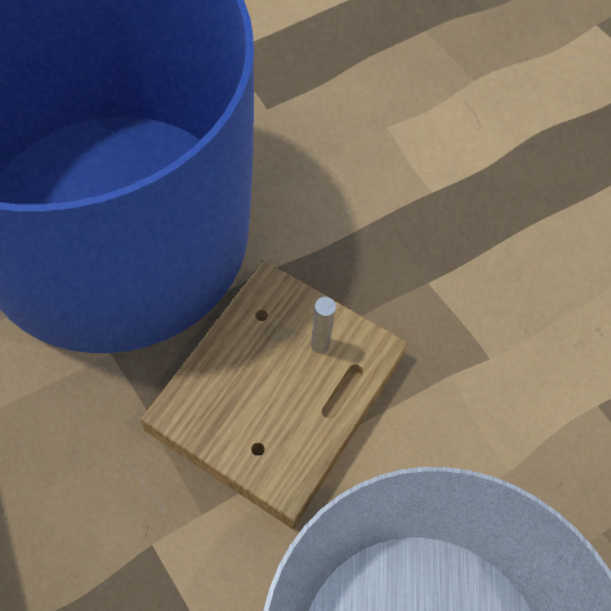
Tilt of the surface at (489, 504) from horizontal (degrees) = 77
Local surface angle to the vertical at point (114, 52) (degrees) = 2
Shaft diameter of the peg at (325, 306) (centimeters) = 0.7
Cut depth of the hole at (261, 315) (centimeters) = 0.6
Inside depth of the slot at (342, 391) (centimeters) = 0.6
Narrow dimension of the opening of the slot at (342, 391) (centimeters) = 0.6
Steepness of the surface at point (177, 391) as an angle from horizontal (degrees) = 0
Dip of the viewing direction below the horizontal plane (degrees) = 63
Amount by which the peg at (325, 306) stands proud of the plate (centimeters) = 3.3
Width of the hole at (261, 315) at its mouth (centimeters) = 0.5
